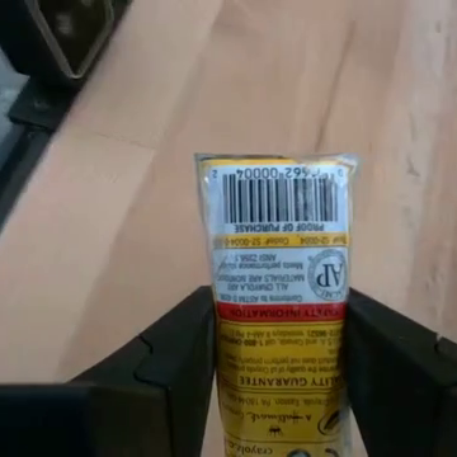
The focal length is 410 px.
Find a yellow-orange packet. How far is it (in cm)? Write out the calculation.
Location: (277, 208)
Edges: (216, 305), (344, 305)
Apparent span = 344 - 216 = 128 px
Physical span ~ 2.7 cm
Depth = focal length * physical span / apparent span = 410 * 2.7 / 128 = 8.6 cm
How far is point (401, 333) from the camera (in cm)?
7.5
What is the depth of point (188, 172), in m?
0.174
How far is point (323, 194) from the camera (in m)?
0.085
